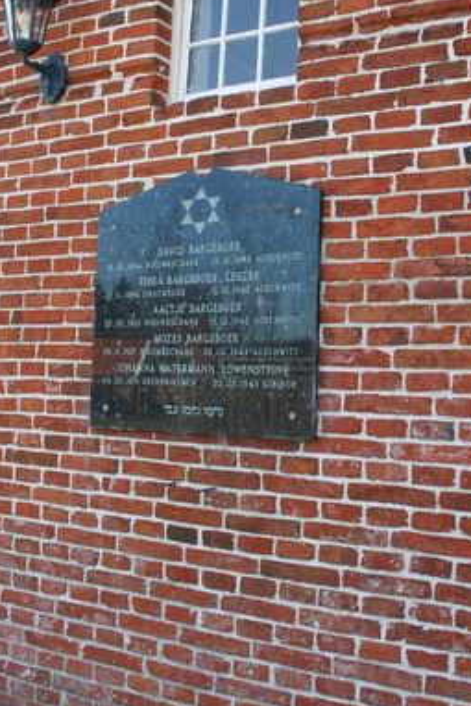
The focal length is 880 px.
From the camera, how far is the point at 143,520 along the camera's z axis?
12.6 ft

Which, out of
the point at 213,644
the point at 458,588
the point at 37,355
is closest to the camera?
the point at 458,588

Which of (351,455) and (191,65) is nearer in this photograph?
(351,455)

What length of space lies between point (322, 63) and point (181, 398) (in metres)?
1.49

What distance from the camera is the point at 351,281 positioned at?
11.0ft

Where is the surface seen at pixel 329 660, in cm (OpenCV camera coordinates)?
(35, 114, 330)

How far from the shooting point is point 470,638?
9.88 ft

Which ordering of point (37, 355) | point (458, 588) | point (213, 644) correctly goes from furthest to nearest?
1. point (37, 355)
2. point (213, 644)
3. point (458, 588)

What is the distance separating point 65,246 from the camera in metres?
4.20

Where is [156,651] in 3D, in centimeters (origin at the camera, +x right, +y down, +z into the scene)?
(-33, 125, 376)

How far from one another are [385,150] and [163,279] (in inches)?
44.3

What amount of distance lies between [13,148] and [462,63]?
2.34 metres

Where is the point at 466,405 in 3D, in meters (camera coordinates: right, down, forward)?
(0.81, 0.19, 3.08)

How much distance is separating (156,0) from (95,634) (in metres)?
2.88

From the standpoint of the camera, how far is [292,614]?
3399mm

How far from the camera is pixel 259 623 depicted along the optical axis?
3.48 meters

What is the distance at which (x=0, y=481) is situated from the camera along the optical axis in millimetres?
4349

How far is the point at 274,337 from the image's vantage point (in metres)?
3.49

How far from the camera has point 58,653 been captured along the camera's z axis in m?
4.07

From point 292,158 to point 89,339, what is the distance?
1.27m

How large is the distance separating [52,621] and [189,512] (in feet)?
3.05

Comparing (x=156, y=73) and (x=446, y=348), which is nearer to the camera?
(x=446, y=348)

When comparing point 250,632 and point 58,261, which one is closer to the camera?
point 250,632
